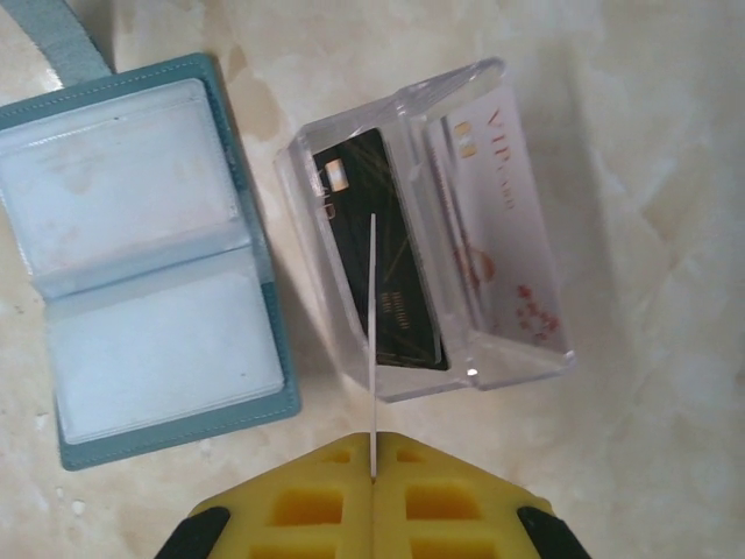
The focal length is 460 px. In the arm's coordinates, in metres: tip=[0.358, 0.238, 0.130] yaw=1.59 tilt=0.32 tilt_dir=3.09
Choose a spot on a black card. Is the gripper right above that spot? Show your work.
Black card: at (390, 280)
Where the gripper would land: (367, 342)
Error right in the image: about 0.008 m
Error up in the image: about 0.027 m
Image right, in the arm's axes = (cos(yaw), sin(yaw)) = (cos(1.59), sin(1.59)) = (-0.019, 1.000)
Image up, in the arm's axes = (-sin(yaw), cos(yaw)) = (-1.000, -0.019)
Move = error right * image right + error up * image up = 0.008 * (-0.019, 1.000) + 0.027 * (-1.000, -0.019) = (-0.027, 0.007) m
New position = tip + move = (0.358, 0.238) + (-0.027, 0.007) = (0.331, 0.245) m
Length of the move = sqrt((-0.027)^2 + 0.007^2) = 0.028 m
Lined up (within 0.02 m)? 0.028 >= 0.02, so no
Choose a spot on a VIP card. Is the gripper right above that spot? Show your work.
VIP card: at (503, 239)
Where the gripper would land: (367, 342)
Error right in the image: about 0.045 m
Error up in the image: about 0.043 m
Image right, in the arm's axes = (cos(yaw), sin(yaw)) = (cos(1.59), sin(1.59)) = (-0.019, 1.000)
Image up, in the arm's axes = (-sin(yaw), cos(yaw)) = (-1.000, -0.019)
Move = error right * image right + error up * image up = 0.045 * (-0.019, 1.000) + 0.043 * (-1.000, -0.019) = (-0.044, 0.044) m
New position = tip + move = (0.358, 0.238) + (-0.044, 0.044) = (0.314, 0.282) m
Length of the move = sqrt((-0.044)^2 + 0.044^2) = 0.062 m
Lined up (within 0.02 m)? 0.062 >= 0.02, so no
